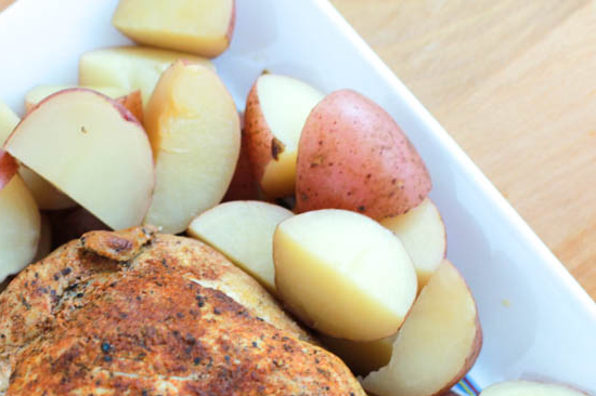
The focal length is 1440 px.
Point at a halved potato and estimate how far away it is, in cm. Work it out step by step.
Location: (191, 143)
Endpoints: (180, 232), (197, 65)
Apparent span = √((197 − 180)² + (232 − 65)²) = 168 px
Real span ≈ 5.7 cm
Depth = focal length × real span / apparent span = 1440 × 5.7 / 168 = 48.9 cm
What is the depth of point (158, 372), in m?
0.425
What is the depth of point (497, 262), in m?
0.505
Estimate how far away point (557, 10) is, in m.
0.565
